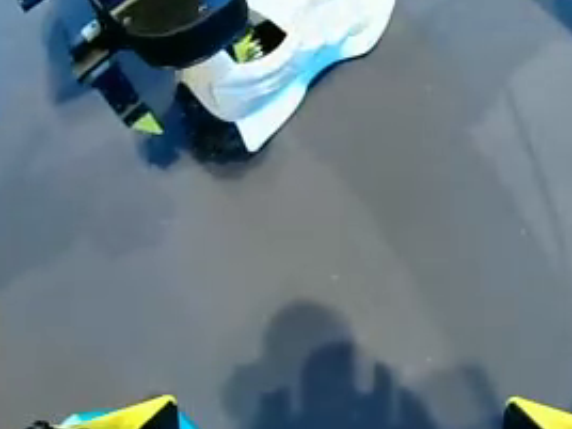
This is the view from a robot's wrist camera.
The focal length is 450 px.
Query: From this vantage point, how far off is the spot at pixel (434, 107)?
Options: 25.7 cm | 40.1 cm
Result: 40.1 cm
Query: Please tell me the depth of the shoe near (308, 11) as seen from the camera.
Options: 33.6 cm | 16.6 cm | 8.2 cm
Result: 33.6 cm
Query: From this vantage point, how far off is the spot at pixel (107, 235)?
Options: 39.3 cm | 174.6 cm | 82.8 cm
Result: 39.3 cm
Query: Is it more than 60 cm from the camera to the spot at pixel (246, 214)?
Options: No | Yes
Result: No
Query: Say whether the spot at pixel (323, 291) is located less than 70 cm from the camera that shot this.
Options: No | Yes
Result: Yes
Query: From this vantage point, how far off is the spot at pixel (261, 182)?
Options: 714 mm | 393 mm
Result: 393 mm
